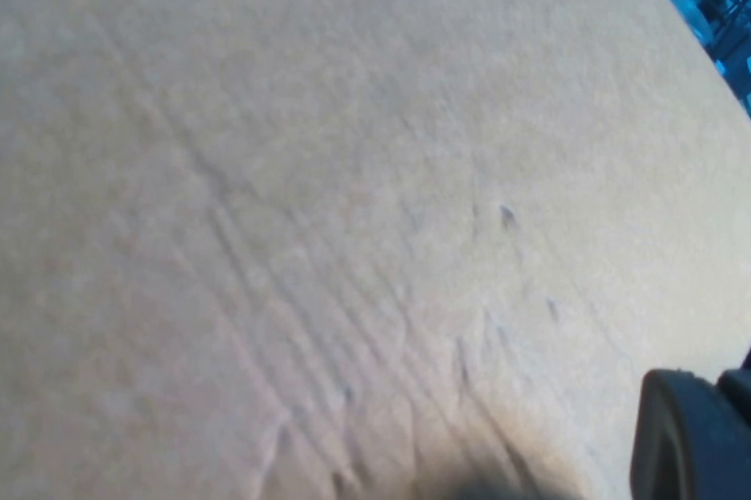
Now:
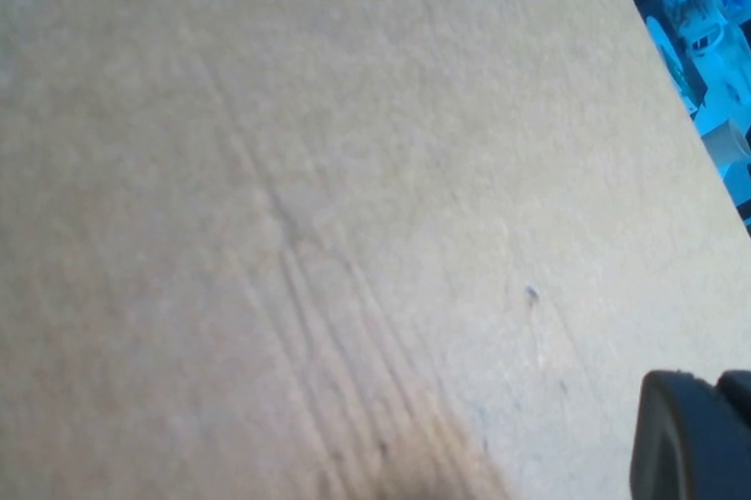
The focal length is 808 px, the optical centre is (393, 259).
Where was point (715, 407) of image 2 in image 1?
on the gripper
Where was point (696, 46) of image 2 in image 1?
out of view
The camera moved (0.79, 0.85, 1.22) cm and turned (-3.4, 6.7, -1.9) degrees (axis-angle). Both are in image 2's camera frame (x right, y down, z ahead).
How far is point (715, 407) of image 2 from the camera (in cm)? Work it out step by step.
Match in image 1: it moves with the camera, so can't triangulate
Depth ~ 10.2 cm
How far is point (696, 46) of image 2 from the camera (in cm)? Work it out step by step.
Match in image 1: out of view, so can't triangulate
Depth ~ 149.6 cm
